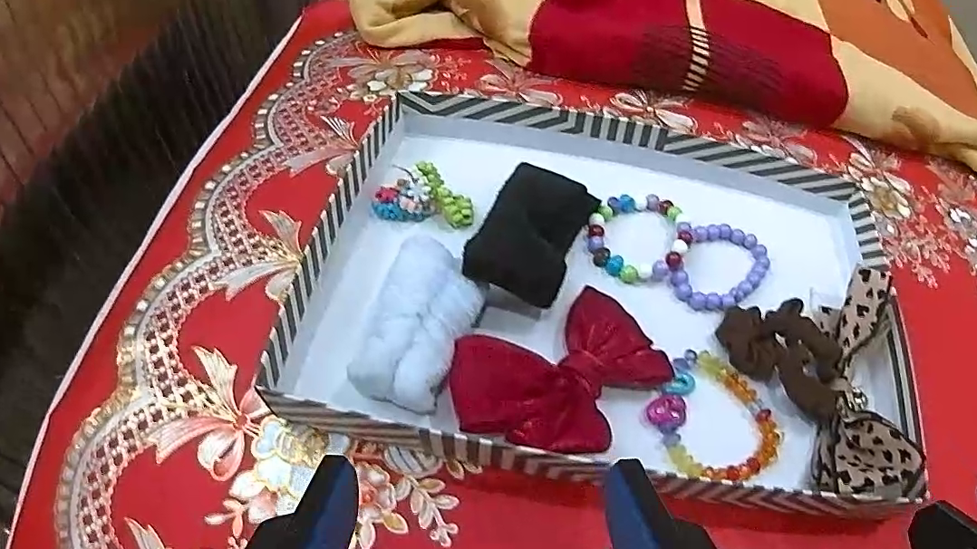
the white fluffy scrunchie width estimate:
1.6 inches
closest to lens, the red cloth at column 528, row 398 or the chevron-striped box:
The red cloth
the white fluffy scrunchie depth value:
9.7 inches
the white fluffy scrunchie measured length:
3.0 inches
